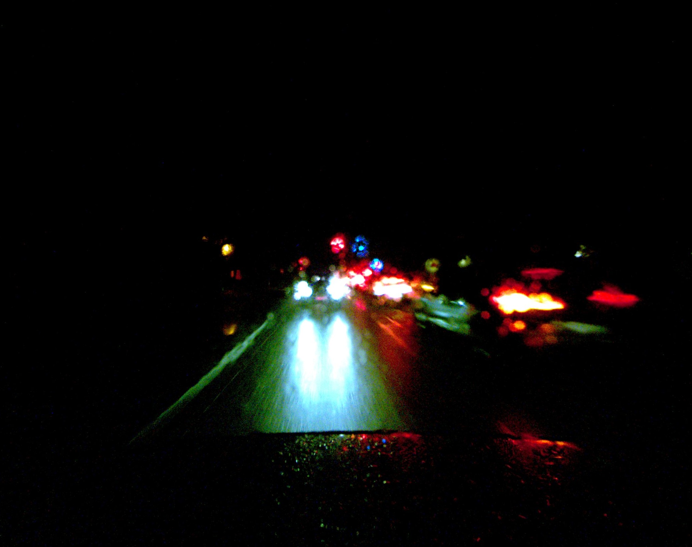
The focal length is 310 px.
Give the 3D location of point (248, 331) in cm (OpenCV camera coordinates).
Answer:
(-273, 161, 846)

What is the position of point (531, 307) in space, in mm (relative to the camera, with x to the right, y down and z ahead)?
(2579, 479, 4526)

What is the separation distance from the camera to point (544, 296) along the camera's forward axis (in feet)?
14.8

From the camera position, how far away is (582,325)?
4395mm

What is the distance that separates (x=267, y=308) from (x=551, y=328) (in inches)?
463

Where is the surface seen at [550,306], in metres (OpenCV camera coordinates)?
(2.79, 0.45, 4.45)

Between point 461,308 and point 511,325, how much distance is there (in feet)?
4.53

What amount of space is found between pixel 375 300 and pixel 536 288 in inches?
364

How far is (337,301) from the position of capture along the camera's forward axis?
14.7 metres

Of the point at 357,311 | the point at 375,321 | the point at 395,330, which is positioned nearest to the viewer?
the point at 395,330

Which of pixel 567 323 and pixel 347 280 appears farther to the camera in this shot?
pixel 347 280

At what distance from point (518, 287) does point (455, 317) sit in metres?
1.54

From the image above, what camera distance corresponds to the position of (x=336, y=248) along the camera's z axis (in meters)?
49.6

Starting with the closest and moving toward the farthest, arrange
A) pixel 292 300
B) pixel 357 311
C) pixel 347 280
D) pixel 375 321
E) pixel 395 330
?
pixel 395 330 → pixel 375 321 → pixel 357 311 → pixel 292 300 → pixel 347 280

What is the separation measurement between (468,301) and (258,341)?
5.02m

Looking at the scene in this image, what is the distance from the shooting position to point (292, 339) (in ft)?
26.1

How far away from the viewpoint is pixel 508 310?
4.73 metres

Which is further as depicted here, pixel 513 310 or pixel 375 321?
pixel 375 321

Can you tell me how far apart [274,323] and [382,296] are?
5.27 metres

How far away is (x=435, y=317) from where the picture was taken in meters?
7.27

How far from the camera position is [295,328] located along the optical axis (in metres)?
9.53

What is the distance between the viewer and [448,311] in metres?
6.55

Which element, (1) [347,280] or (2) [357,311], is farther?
(1) [347,280]
